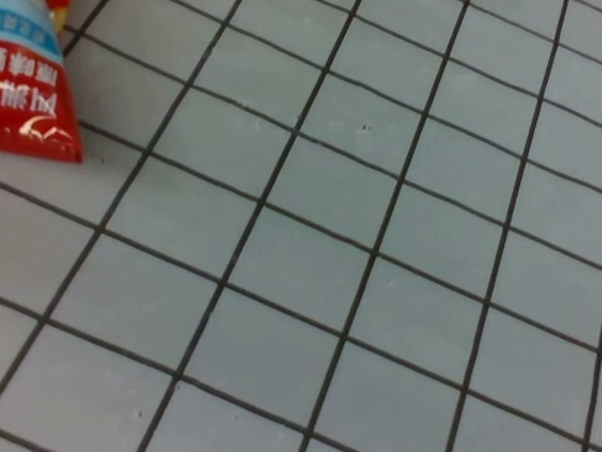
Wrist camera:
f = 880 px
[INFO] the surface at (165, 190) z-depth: 33 centimeters
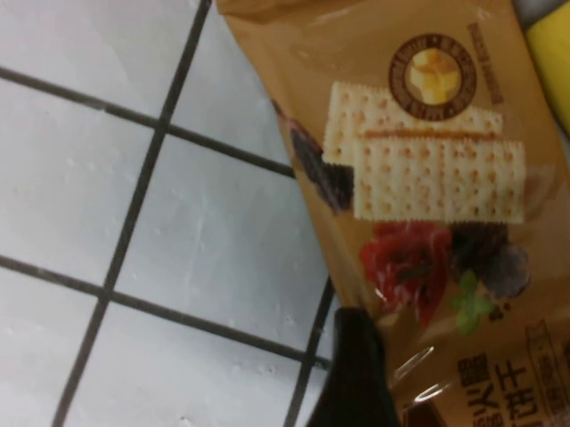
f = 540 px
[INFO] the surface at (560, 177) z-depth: 12 centimeters
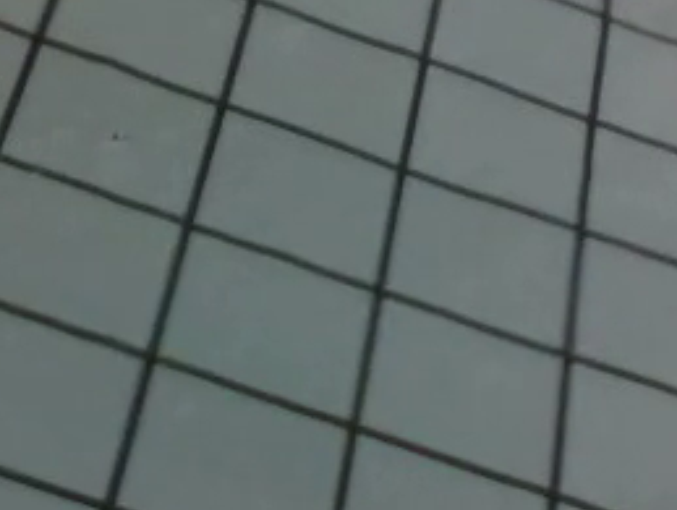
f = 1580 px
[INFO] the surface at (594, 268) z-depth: 40 centimeters
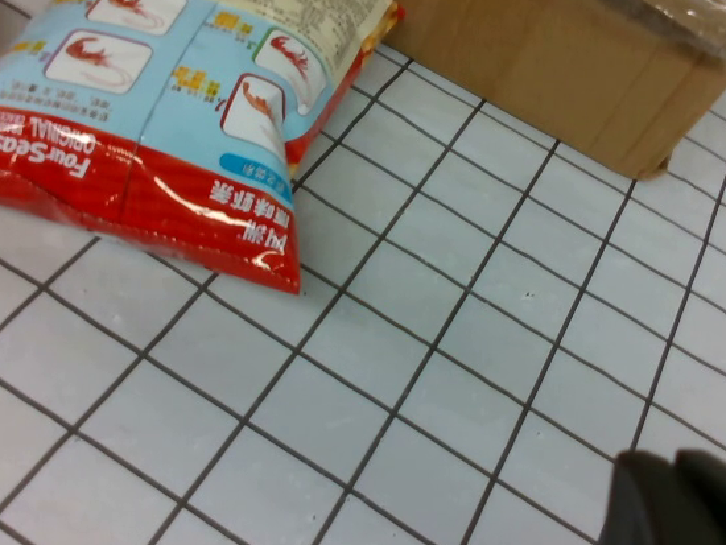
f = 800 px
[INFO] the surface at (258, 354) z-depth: 33 centimeters
